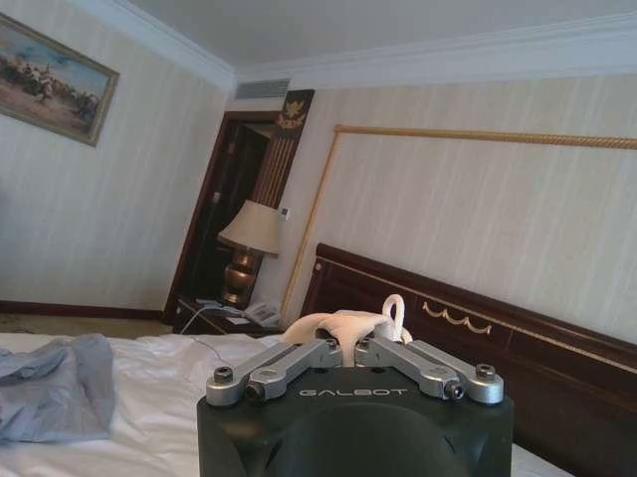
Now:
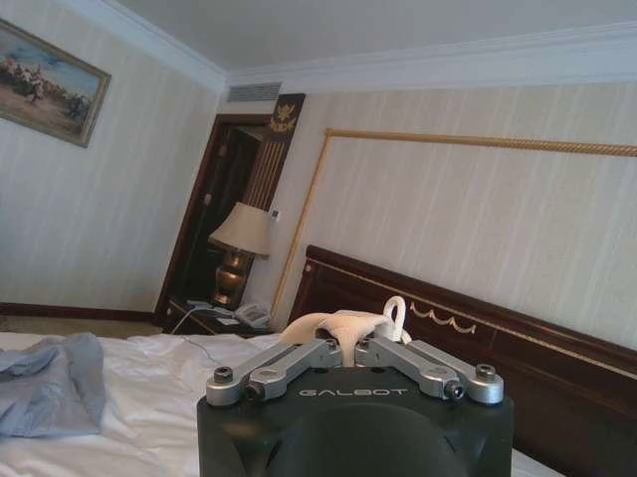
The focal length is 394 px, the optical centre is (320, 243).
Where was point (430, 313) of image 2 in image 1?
[443, 313]
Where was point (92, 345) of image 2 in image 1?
[101, 346]
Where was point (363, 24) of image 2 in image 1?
[374, 17]
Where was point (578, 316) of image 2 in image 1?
[599, 316]
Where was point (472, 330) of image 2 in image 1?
[487, 330]
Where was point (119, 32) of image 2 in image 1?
[127, 30]
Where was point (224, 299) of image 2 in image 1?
[234, 298]
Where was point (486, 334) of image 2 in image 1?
[501, 334]
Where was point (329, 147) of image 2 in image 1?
[339, 144]
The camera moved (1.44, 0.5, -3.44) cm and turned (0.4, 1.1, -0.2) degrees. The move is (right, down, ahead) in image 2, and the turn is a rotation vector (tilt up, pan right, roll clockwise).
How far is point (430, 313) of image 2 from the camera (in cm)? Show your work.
Same point in image 1: (443, 313)
Lens distortion: small
With the camera's turn undone = (443, 313) rotated by (-0.4, -1.1, 0.2) degrees = (435, 316)
Parallax in x = 435 - 430 = 5 px, too small to triangulate
Depth by eye ≈ 195.0 cm
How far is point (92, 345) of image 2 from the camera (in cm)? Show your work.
Same point in image 1: (101, 346)
Lens distortion: small
With the camera's turn undone = (101, 346) rotated by (-0.4, -1.1, 0.2) degrees = (90, 349)
Parallax in y = 349 - 345 = 4 px, too small to triangulate
Depth by eye ≈ 140.7 cm
